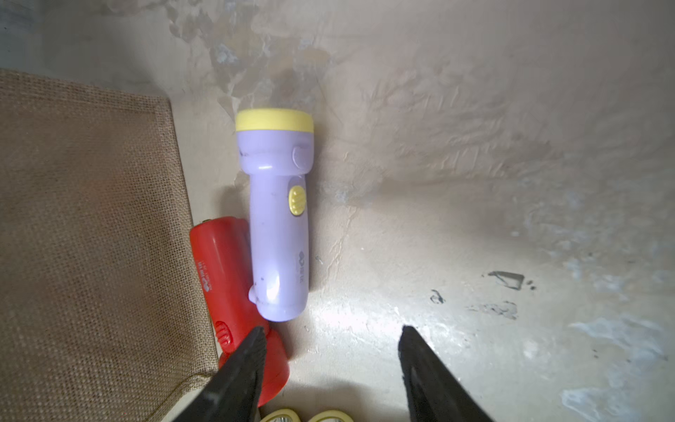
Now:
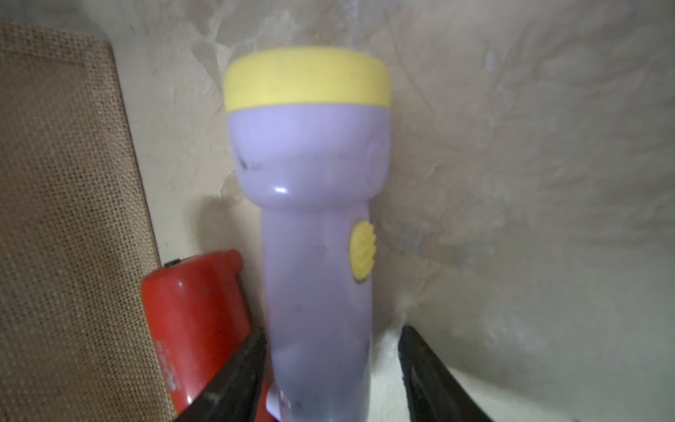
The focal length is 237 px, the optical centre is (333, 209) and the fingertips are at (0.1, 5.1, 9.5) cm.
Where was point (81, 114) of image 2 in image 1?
[151, 142]
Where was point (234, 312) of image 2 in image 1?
[242, 251]
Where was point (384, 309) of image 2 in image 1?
[331, 241]
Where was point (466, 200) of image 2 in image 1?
[363, 170]
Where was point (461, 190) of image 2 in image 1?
[360, 164]
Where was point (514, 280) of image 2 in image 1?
[391, 211]
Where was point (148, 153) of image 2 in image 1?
[190, 163]
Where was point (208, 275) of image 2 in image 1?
[227, 227]
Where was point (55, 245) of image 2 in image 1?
[136, 218]
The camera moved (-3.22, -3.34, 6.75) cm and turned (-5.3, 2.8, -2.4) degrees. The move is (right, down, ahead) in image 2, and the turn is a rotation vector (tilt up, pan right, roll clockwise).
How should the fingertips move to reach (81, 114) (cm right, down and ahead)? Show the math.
In image 1: (151, 142)
Lens distortion: small
Corrected for the turn = (151, 142) rotated by (5.3, -2.8, 2.4) degrees = (129, 106)
Disparity in x = 129 - 81 = 48 px
Pixels from centre = 129 - 333 = -204 px
Depth = (focal length * move right - pixels from centre * move ahead) / disparity = (237 * (-3.22) - (-204) * 6.75) / 48 = (-763.14 - (-1377)) / 48 = 613.86 / 48 = 12.8 cm
Right of the camera ~ -13.7 cm
Down from the camera ~ -4.8 cm
From the fingertips = (right, down, depth) - fingertips = (-13.7, -4.8, 12.8) - (0.1, 5.1, 9.5) = (-13.8, -9.9, 3.3) cm
Would the fingertips close on that exact spot? no
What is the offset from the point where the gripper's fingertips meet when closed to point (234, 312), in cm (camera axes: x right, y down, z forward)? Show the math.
In image 1: (242, 251)
Lens distortion: small
Corrected for the turn = (242, 251) rotated by (5.3, -2.8, 2.4) degrees = (228, 225)
Disparity in y = 225 - 312 = -87 px
Pixels from centre = 225 - 209 = 16 px
Depth = (focal length * move down - pixels from centre * move ahead) / disparity = (237 * (-3.34) - 16 * 6.75) / (-87) = (-791.58 - 108) / (-87) = -899.58 / (-87) = 10.3 cm
Right of the camera ~ -4.3 cm
Down from the camera ~ 4.2 cm
From the fingertips = (right, down, depth) - fingertips = (-4.3, 4.2, 10.3) - (0.1, 5.1, 9.5) = (-4.4, -0.9, 0.8) cm
Would the fingertips close on that exact spot? maybe
